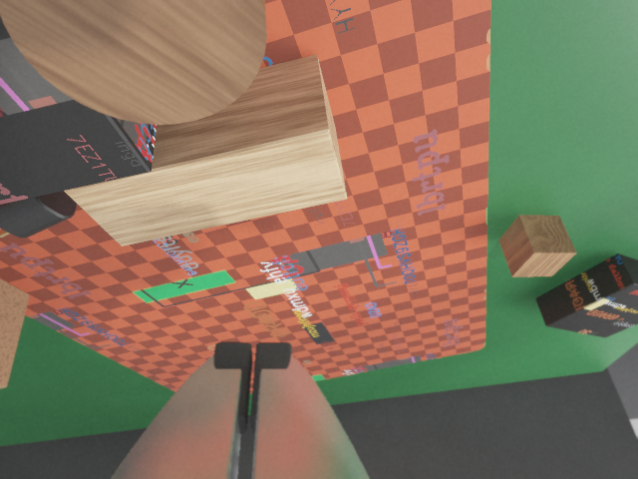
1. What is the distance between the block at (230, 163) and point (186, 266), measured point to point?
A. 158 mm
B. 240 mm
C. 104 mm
A
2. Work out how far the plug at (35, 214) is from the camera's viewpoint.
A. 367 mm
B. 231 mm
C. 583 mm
B
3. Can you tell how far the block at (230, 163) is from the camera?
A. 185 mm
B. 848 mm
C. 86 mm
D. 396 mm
A
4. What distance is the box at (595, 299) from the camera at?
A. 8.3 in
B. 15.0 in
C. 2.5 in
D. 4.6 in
B
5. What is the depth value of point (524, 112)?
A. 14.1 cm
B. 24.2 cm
B
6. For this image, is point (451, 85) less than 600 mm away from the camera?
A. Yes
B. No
A
